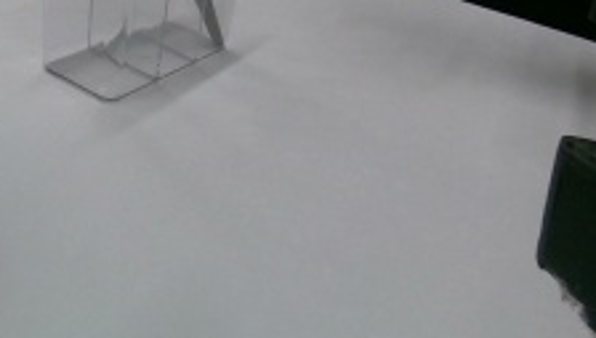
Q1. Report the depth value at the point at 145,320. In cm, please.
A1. 21.0 cm.

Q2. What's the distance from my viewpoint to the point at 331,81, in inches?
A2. 16.2 in.

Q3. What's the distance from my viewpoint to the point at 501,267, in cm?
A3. 29.2 cm.

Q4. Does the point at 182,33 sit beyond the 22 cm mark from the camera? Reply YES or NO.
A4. YES.

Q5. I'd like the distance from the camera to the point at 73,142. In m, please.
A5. 0.281 m.

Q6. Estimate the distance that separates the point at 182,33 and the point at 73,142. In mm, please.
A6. 105 mm.

